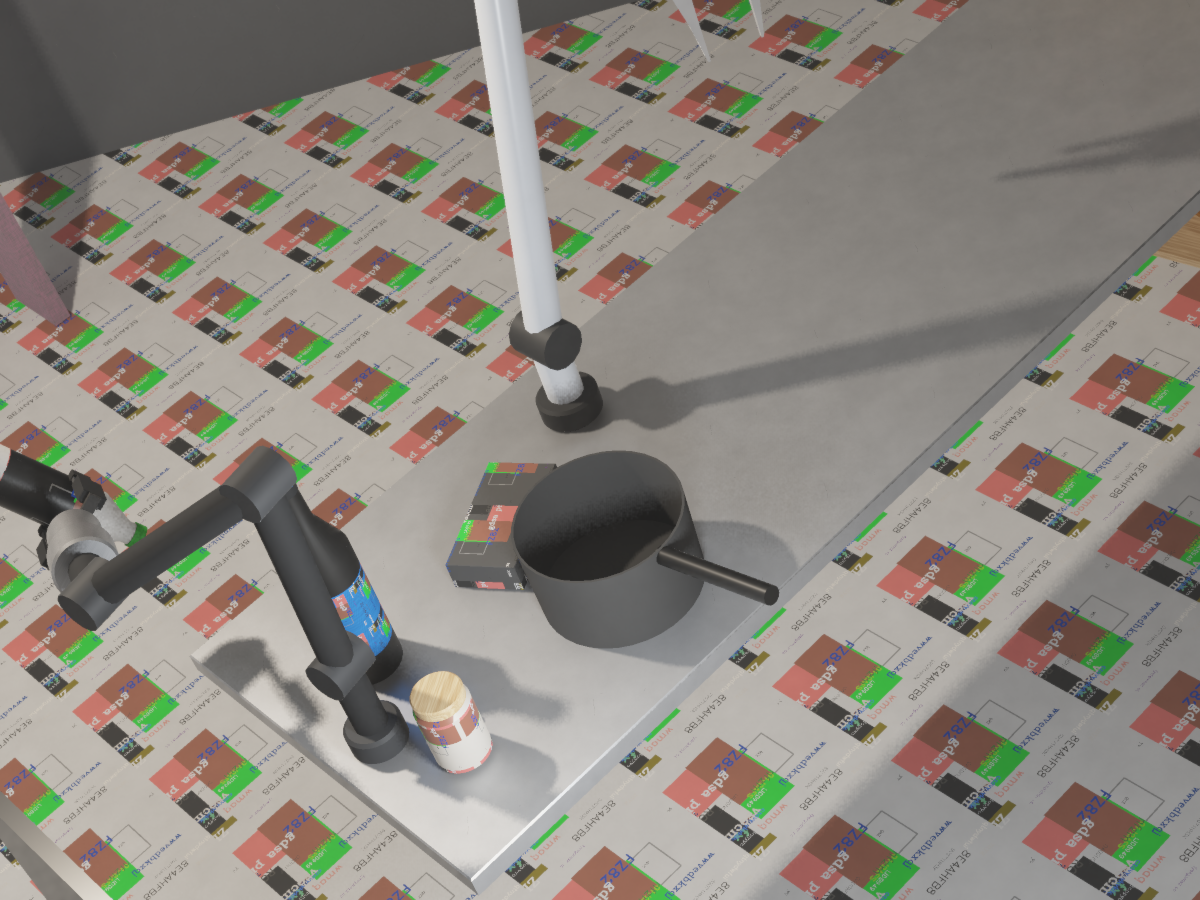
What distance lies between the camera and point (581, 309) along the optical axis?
4048 mm

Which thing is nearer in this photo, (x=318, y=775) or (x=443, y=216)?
(x=318, y=775)

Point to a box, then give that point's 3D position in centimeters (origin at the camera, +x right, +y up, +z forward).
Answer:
[491, 528], at (-12.7, -9.2, 261.3)

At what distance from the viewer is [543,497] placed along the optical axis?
2550 millimetres

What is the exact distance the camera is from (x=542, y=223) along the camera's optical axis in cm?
258.8

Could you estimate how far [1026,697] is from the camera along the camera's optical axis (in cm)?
317.2

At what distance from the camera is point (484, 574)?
8.475 ft

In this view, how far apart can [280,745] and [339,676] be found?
1.171 metres

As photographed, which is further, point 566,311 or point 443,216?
point 443,216

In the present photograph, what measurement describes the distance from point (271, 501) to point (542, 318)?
59.0cm

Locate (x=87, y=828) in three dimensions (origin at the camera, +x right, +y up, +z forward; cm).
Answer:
(-79.7, -58.9, 346.8)

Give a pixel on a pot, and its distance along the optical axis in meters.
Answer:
(610,537), 2.603 meters

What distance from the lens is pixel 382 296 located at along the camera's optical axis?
13.882 ft

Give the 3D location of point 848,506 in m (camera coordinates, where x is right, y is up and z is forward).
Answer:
(0.284, -0.064, 2.543)

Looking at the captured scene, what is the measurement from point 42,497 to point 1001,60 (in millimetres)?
1432

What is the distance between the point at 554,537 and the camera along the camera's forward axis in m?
2.585

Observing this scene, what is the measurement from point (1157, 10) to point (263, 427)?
1789 millimetres

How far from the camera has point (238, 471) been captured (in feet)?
7.085

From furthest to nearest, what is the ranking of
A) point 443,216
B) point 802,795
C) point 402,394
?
1. point 443,216
2. point 402,394
3. point 802,795
